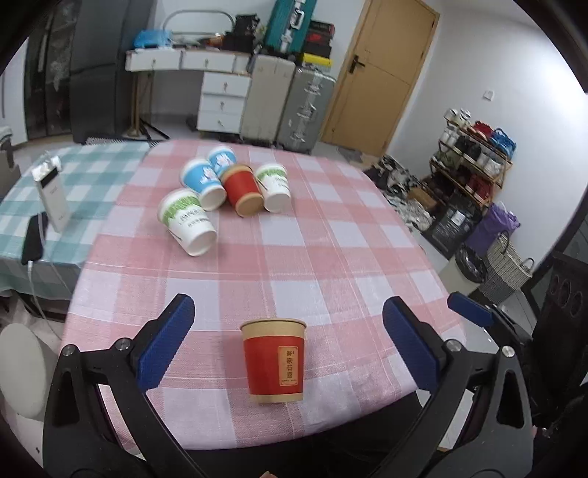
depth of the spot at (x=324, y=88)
153.4 cm
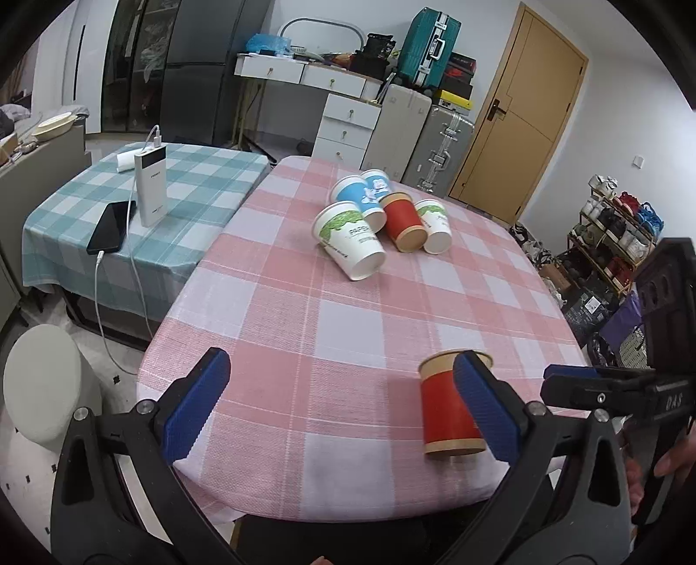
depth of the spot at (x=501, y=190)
232.3 cm
